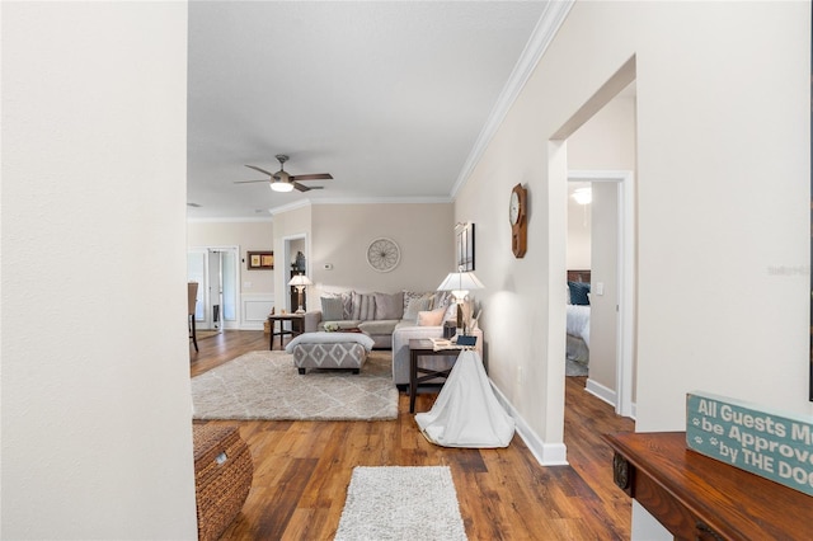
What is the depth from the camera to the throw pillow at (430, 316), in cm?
500.4
